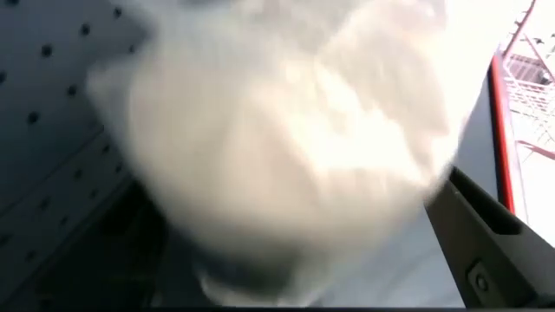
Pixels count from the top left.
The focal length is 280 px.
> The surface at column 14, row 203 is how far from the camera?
6.7 inches
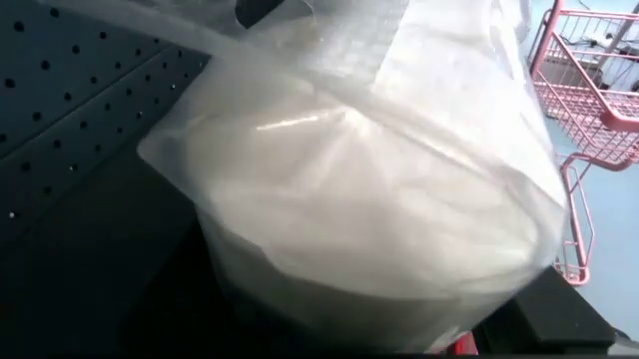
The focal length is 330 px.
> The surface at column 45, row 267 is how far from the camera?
9.0 inches
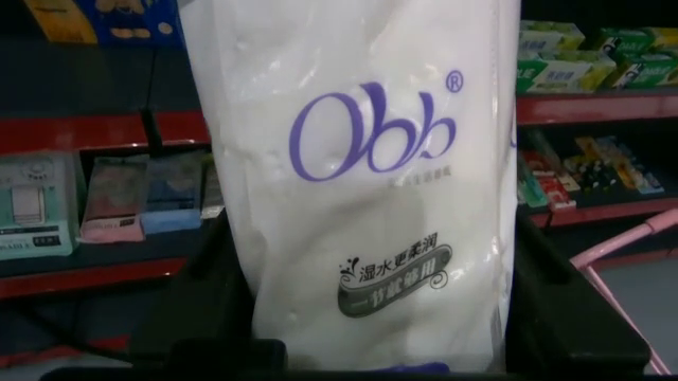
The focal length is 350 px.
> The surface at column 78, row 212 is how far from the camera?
28.3 inches
